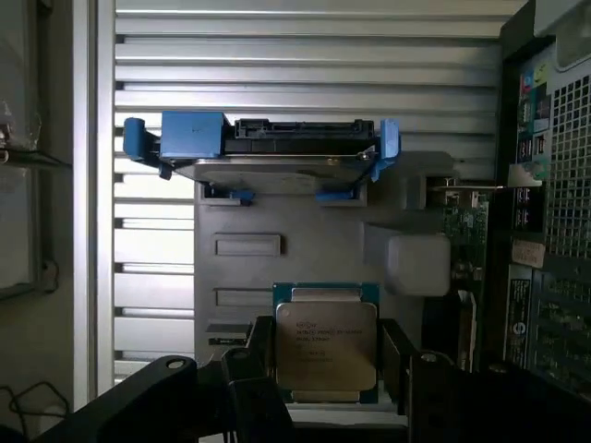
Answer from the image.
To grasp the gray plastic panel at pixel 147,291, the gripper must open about 3.0 centimetres.
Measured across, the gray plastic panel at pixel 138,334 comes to 2.9 centimetres.
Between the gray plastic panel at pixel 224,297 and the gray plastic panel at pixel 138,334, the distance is 9.2 centimetres.
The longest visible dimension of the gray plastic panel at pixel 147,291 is 7.1 centimetres.
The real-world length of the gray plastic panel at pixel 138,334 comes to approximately 6.9 centimetres.
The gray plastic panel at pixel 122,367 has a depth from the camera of 32.4 centimetres.
